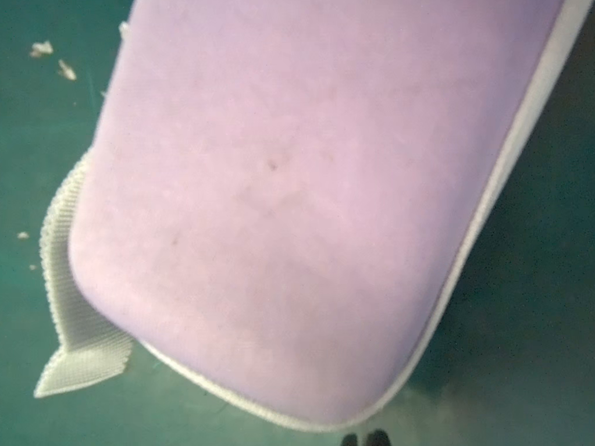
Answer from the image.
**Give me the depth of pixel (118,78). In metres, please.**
0.087

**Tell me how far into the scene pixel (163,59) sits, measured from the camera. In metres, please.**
0.083

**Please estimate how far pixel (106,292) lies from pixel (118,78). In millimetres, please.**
41

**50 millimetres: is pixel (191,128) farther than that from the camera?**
Yes.

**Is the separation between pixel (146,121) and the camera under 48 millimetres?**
No.

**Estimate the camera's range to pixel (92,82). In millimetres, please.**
129

